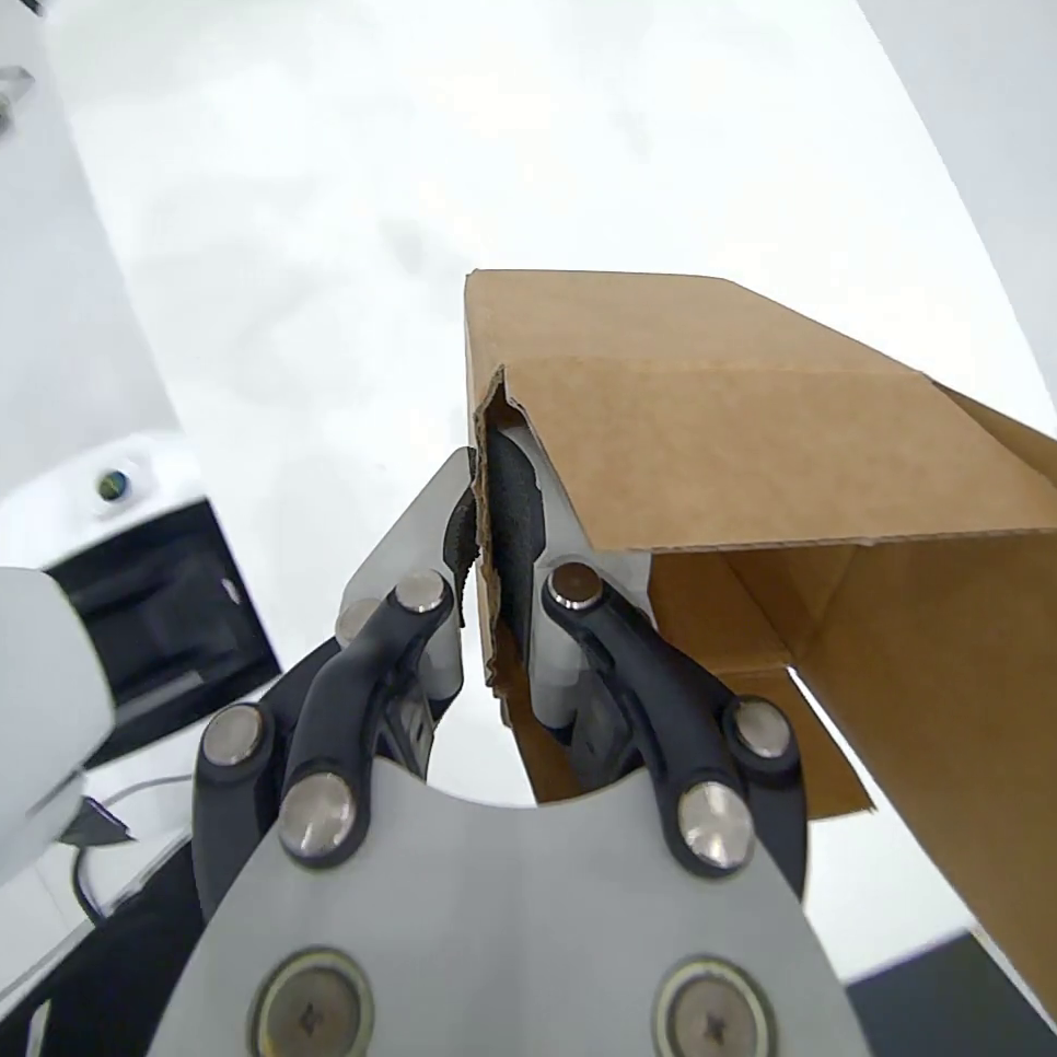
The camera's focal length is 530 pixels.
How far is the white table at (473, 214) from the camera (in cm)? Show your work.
Actual size ≈ 60.0 cm
Opposite edges: (140, 314), (900, 88)
Size in the image = sqrt((900 - 140)^2 + (314 - 88)^2) = 793 px
Depth = focal length * actual size / size in the image = 530 * 60.0 / 793 = 40.1 cm
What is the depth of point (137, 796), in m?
0.935
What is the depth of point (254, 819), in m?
0.064
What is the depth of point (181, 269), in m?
0.400
